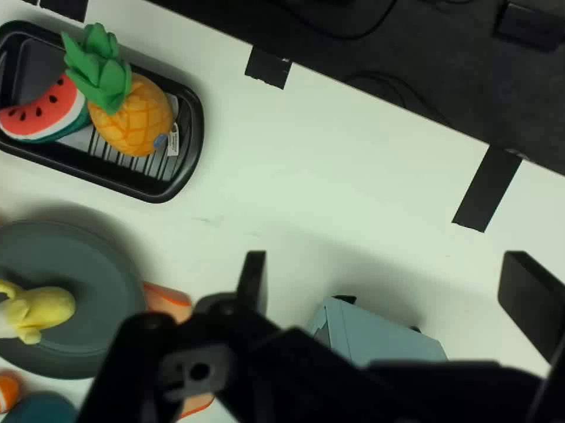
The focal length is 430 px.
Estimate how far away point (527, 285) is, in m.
0.14
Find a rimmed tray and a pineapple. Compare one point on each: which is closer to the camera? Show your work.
Rimmed tray: at (39, 61), depth ≈ 50.4 cm
Pineapple: at (135, 118), depth ≈ 44.4 cm
Depths: 44.4 < 50.4
Closer to the camera: pineapple
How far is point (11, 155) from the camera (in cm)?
54.5
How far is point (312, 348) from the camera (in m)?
0.09
